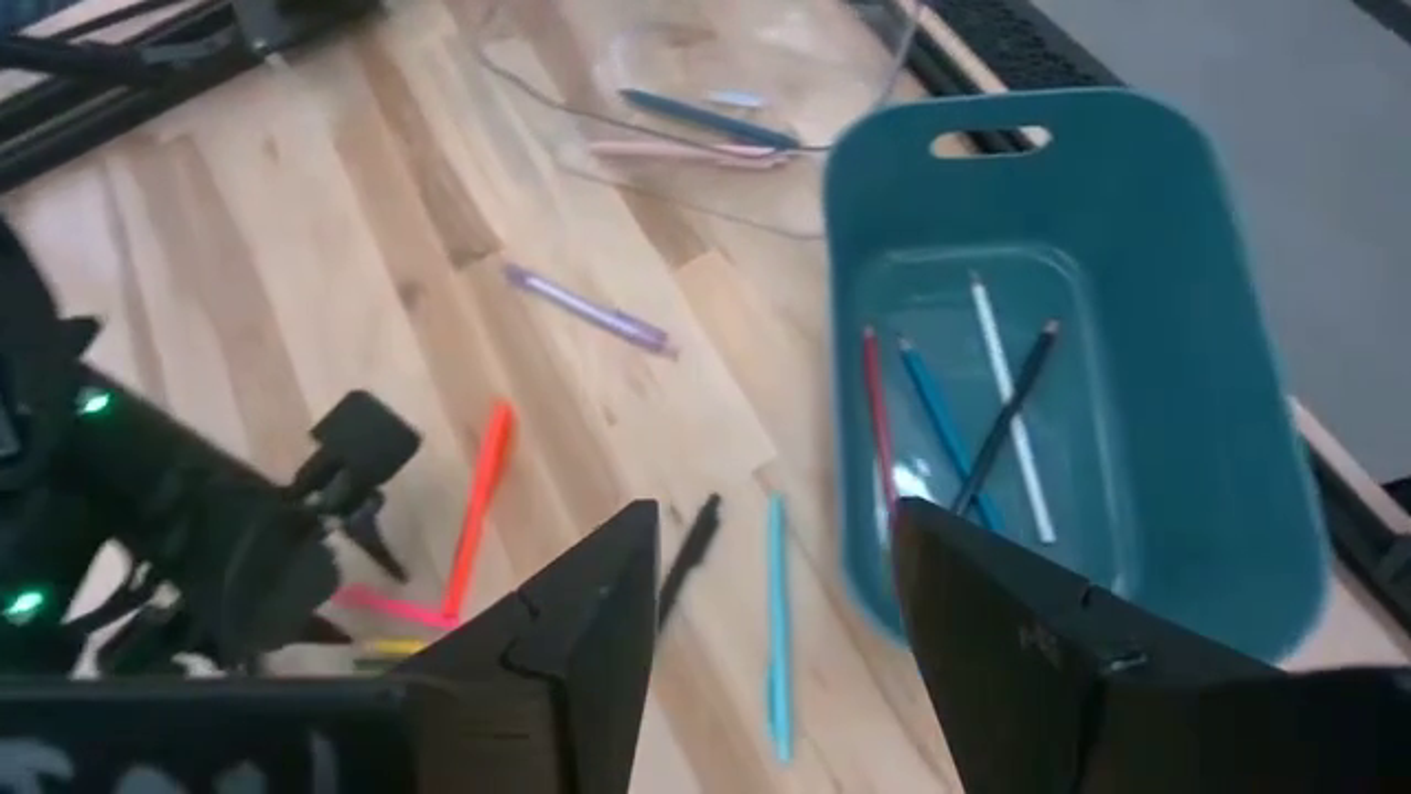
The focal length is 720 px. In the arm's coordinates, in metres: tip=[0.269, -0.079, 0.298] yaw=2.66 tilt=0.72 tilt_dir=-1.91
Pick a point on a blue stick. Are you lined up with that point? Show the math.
Blue stick: pixel (929, 389)
Spot straight below the gripper: (791, 627)
Error right in the image ≈ 0.087 m
Error up in the image ≈ 0.136 m
Image right, in the arm's axes = (cos(yaw), sin(yaw)) = (cos(2.66), sin(2.66)) = (-0.886, 0.463)
Image up, in the arm's axes = (-sin(yaw), cos(yaw)) = (-0.463, -0.886)
Move = error right × image right + error up × image up = 0.087 × (-0.886, 0.463) + 0.136 × (-0.463, -0.886) = (-0.140, -0.080) m
Target = tip + move = (0.269, -0.079) + (-0.140, -0.080) = (0.129, -0.159) m
Length of the move = √((-0.140)² + (-0.080)²) = 0.161 m
Lined up (within 0.02 m)? 0.161 ≥ 0.02, so no
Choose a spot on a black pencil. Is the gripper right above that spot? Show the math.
Black pencil: pixel (997, 437)
Spot straight below the gripper: (791, 627)
Error right in the image ≈ 0.122 m
Error up in the image ≈ 0.103 m
Image right, in the arm's axes = (cos(yaw), sin(yaw)) = (cos(2.66), sin(2.66)) = (-0.886, 0.463)
Image up, in the arm's axes = (-sin(yaw), cos(yaw)) = (-0.463, -0.886)
Move = error right × image right + error up × image up = 0.122 × (-0.886, 0.463) + 0.103 × (-0.463, -0.886) = (-0.156, -0.035) m
Target = tip + move = (0.269, -0.079) + (-0.156, -0.035) = (0.113, -0.114) m
Length of the move = √((-0.156)² + (-0.035)²) = 0.160 m
Lined up (within 0.02 m)? 0.160 ≥ 0.02, so no
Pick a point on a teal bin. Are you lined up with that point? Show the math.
Teal bin: pixel (1085, 221)
Spot straight below the gripper: (791, 627)
Error right in the image ≈ 0.181 m
Error up in the image ≈ 0.224 m
Image right, in the arm's axes = (cos(yaw), sin(yaw)) = (cos(2.66), sin(2.66)) = (-0.886, 0.463)
Image up, in the arm's axes = (-sin(yaw), cos(yaw)) = (-0.463, -0.886)
Move = error right × image right + error up × image up = 0.181 × (-0.886, 0.463) + 0.224 × (-0.463, -0.886) = (-0.264, -0.115) m
Target = tip + move = (0.269, -0.079) + (-0.264, -0.115) = (0.005, -0.194) m
Length of the move = √((-0.264)² + (-0.115)²) = 0.288 m
Lined up (within 0.02 m)? 0.288 ≥ 0.02, so no
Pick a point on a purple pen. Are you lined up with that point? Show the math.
Purple pen: pixel (614, 320)
Spot straight below the gripper: (791, 627)
Error right in the image ≈ -0.110 m
Error up in the image ≈ 0.194 m
Image right, in the arm's axes = (cos(yaw), sin(yaw)) = (cos(2.66), sin(2.66)) = (-0.886, 0.463)
Image up, in the arm's axes = (-sin(yaw), cos(yaw)) = (-0.463, -0.886)
Move = error right × image right + error up × image up = -0.110 × (-0.886, 0.463) + 0.194 × (-0.463, -0.886) = (0.008, -0.223) m
Target = tip + move = (0.269, -0.079) + (0.008, -0.223) = (0.277, -0.302) m
Length of the move = √(0.008² + (-0.223)²) = 0.223 m
Lined up (within 0.02 m)? 0.223 ≥ 0.02, so no
